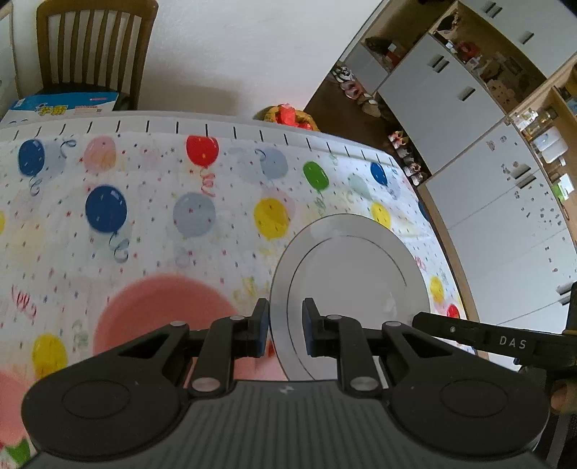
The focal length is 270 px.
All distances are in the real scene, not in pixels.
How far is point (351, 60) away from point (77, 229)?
9.792 ft

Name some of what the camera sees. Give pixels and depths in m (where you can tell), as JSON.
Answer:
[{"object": "pink plate", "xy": [162, 310], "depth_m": 0.176}, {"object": "wooden chair", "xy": [94, 47], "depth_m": 0.527}, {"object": "blue box", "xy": [65, 103]}, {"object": "balloon-print tablecloth", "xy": [144, 217], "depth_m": 0.237}, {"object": "thin dark ring", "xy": [353, 274]}]

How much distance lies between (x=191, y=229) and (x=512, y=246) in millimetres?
1933

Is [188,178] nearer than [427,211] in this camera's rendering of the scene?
Yes

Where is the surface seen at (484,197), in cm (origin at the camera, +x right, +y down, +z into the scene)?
(138.1, -30.1, 148.4)

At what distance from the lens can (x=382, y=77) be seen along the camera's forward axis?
6.829ft

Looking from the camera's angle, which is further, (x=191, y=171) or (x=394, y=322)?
(x=191, y=171)

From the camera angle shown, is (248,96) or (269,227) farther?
(248,96)

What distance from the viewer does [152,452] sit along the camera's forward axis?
34 mm

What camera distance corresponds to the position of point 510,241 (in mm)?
1339

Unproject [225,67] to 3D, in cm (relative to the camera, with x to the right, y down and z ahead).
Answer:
(-22.9, -65.6, 85.6)

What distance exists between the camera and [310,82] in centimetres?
105.6

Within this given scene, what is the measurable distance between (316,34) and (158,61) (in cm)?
59.6

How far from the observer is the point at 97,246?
0.20 meters

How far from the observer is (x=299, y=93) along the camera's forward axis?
3.626 ft

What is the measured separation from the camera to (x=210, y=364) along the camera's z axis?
0.07 metres

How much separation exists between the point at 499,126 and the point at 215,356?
2074 millimetres

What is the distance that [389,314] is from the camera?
192 millimetres
